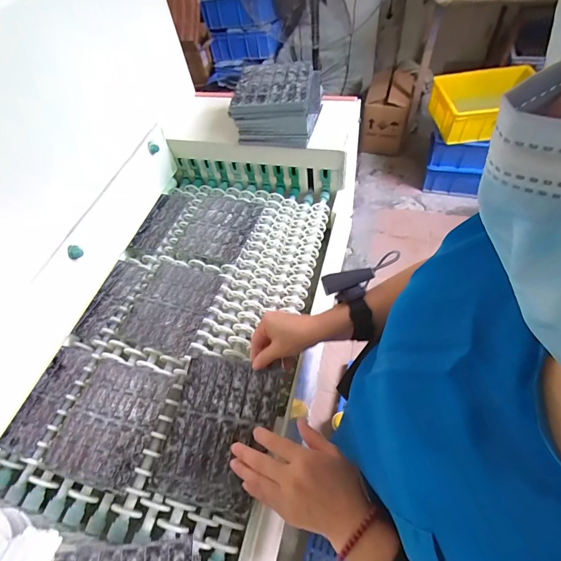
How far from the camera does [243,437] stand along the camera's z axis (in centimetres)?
47.4

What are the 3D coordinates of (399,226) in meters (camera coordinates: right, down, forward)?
(0.679, -0.311, 1.943)

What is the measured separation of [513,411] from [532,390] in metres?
0.016

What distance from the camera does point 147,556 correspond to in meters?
0.338

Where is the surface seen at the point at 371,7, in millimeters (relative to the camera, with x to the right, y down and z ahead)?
(525, -1579, 1968)

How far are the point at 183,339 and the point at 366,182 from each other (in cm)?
180.5

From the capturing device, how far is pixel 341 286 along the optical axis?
0.471 metres

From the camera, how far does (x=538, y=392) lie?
0.617 ft

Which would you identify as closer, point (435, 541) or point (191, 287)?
point (435, 541)

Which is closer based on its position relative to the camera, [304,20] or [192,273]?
[192,273]

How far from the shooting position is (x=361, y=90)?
95.03 inches

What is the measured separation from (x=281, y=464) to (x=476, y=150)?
6.224 feet

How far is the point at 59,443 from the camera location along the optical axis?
0.509 metres

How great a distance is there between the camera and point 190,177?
0.875 m

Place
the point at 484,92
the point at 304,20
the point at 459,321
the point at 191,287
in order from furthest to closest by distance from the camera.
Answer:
the point at 304,20
the point at 484,92
the point at 191,287
the point at 459,321

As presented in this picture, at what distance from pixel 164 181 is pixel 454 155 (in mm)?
1575

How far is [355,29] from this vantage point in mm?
2006

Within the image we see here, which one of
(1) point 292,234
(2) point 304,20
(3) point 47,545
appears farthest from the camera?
(2) point 304,20

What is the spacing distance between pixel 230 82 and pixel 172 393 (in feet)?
7.650

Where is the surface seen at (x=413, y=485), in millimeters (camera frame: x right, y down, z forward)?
(91, 140, 232)

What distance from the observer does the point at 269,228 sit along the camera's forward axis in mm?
732

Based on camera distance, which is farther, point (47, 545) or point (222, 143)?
point (222, 143)

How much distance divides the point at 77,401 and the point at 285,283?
397 mm
